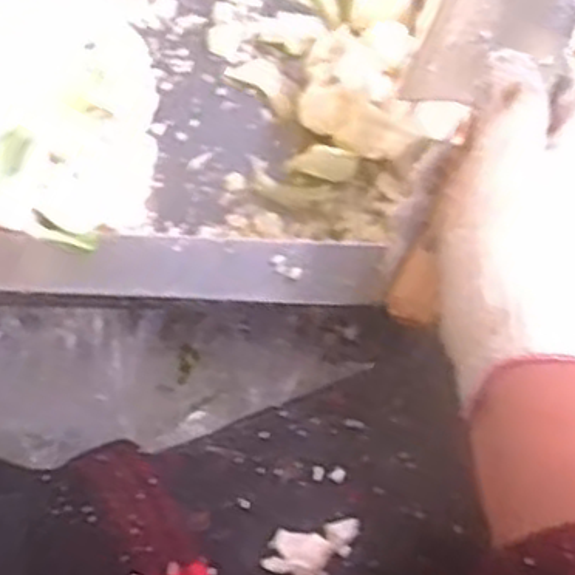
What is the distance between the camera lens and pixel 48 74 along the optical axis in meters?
0.49

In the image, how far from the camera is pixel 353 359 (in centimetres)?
67.4

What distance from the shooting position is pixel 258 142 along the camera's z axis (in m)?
0.57

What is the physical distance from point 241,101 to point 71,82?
119mm

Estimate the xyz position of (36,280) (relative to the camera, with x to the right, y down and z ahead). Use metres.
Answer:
(-0.121, -0.003, 0.472)

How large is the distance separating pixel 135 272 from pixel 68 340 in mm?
198

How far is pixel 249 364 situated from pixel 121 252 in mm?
216

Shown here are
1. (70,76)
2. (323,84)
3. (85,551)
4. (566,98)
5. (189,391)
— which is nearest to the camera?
(85,551)

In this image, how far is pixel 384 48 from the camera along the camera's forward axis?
0.54 meters

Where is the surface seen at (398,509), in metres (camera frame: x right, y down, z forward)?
(0.043, 0.088, 0.404)

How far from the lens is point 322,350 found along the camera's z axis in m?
0.68

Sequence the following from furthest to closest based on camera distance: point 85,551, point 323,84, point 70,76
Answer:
point 323,84 → point 70,76 → point 85,551

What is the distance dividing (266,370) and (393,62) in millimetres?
236

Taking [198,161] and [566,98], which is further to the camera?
[198,161]

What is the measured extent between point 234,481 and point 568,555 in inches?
5.76

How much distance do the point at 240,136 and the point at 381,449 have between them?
228 millimetres

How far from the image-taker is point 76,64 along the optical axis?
0.50m

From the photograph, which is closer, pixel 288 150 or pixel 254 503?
pixel 254 503

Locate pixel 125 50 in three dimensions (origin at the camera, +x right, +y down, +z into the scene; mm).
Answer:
(-84, -123, 511)

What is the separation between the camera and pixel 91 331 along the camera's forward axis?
24.66 inches

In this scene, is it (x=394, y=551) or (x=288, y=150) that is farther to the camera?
(x=288, y=150)

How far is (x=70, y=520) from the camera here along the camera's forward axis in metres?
0.39

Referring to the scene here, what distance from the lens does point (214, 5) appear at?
1.957ft
